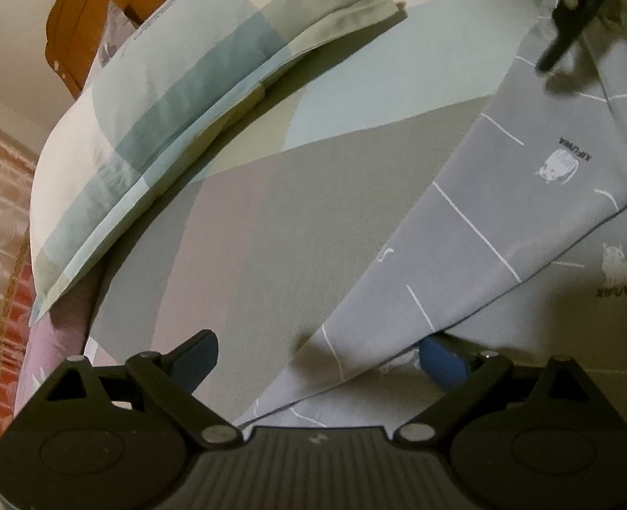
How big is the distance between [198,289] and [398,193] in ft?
0.585

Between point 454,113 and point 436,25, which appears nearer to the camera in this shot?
point 454,113

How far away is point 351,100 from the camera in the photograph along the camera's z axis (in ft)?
0.751

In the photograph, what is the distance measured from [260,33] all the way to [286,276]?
0.762 feet

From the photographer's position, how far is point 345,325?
0.493 ft

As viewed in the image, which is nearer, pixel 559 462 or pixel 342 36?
pixel 559 462

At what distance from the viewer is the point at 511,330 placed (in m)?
0.107

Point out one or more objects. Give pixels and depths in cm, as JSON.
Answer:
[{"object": "bedsheet", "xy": [322, 185], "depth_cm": 21.1}, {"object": "grey garment", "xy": [525, 203], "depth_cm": 11.7}, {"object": "wooden headboard", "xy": [91, 9], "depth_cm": 69.8}, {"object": "colour-block pillow", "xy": [177, 122], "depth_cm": 30.8}]

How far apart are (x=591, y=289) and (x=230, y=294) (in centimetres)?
21.3

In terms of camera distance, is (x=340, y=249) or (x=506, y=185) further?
(x=340, y=249)

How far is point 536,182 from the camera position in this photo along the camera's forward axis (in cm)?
11.6

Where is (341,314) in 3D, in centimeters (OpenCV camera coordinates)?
(1.3, 2.7, 15.5)

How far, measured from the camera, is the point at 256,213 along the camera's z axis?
249 millimetres

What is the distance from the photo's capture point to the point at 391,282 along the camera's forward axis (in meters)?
0.145

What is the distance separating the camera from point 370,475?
4.8cm

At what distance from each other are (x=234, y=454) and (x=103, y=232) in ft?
1.368

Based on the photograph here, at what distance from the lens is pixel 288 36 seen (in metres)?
0.267

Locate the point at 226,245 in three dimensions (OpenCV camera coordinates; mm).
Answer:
(-69, -7, 260)
